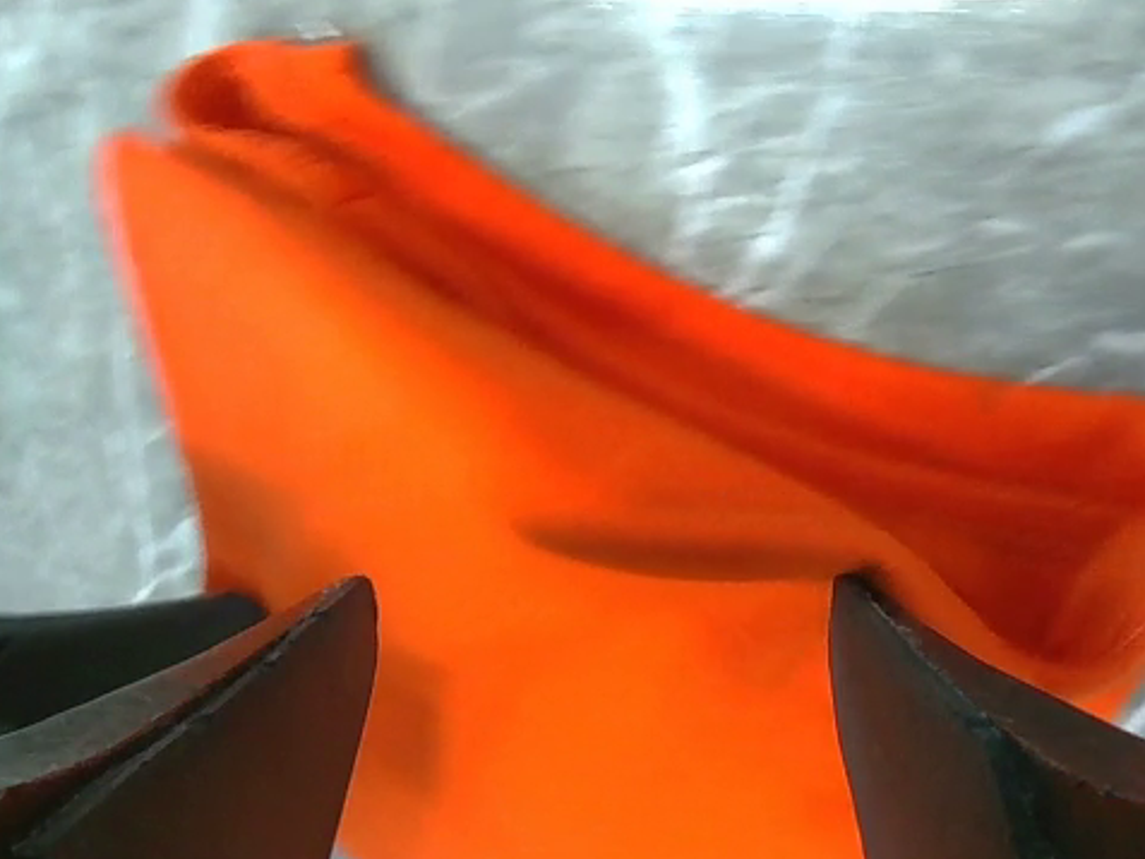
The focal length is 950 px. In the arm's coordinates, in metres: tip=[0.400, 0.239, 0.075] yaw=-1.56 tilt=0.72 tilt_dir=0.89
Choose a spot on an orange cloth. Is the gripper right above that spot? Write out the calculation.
Orange cloth: at (603, 481)
Spot straight below the gripper: (665, 553)
Error right in the image ≈ -0.012 m
Error up in the image ≈ 0.011 m
Image right, in the arm's axes = (cos(yaw), sin(yaw)) = (cos(-1.56), sin(-1.56)) = (0.011, -1.000)
Image up, in the arm's axes = (-sin(yaw), cos(yaw)) = (1.000, 0.011)
Move = error right × image right + error up × image up = -0.012 × (0.011, -1.000) + 0.011 × (1.000, 0.011) = (0.011, 0.012) m
Goal = tip + move = (0.400, 0.239) + (0.011, 0.012) = (0.411, 0.251) m
Distance to move = √(0.011² + 0.012²) = 0.016 m
Lined up (within 0.02 m)? 0.016 < 0.02, so yes
